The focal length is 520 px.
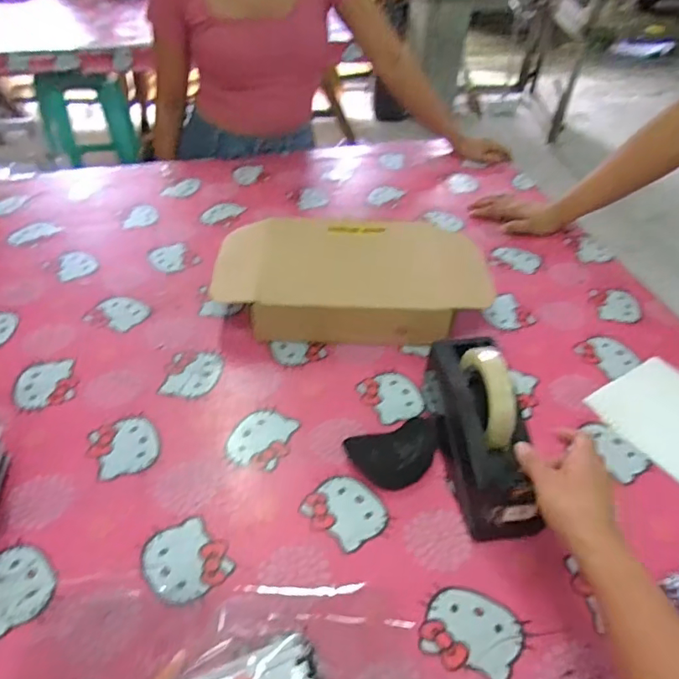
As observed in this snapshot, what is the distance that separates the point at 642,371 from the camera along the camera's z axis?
0.682 metres

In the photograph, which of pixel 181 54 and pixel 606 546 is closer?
pixel 606 546

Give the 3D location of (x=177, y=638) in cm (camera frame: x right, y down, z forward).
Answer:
(-14.1, 26.0, 45.6)

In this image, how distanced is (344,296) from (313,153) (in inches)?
22.76

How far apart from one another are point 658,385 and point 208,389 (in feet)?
1.866

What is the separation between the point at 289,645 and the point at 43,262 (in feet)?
2.447

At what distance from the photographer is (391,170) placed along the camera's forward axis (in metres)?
1.153

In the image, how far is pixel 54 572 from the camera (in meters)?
0.495

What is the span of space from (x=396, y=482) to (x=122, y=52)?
1.788 m

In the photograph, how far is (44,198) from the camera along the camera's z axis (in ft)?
3.327

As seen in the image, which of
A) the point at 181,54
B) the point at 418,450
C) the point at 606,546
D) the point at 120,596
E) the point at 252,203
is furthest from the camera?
the point at 181,54

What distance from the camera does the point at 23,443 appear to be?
0.592 metres

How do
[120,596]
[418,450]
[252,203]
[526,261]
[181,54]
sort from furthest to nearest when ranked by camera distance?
[181,54] > [252,203] > [526,261] > [418,450] > [120,596]

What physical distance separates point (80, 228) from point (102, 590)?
66.8 cm

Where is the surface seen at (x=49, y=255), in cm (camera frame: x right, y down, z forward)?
(-47.8, -13.8, 86.1)

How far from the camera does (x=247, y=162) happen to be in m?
1.122

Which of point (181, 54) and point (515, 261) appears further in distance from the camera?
point (181, 54)

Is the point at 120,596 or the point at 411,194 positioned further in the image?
the point at 411,194

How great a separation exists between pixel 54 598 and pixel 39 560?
0.144 ft

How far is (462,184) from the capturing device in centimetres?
110.1

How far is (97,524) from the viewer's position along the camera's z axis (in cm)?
53.0

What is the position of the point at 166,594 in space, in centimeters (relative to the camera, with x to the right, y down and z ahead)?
(-16.0, 23.6, 48.3)

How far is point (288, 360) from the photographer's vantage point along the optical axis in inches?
27.46
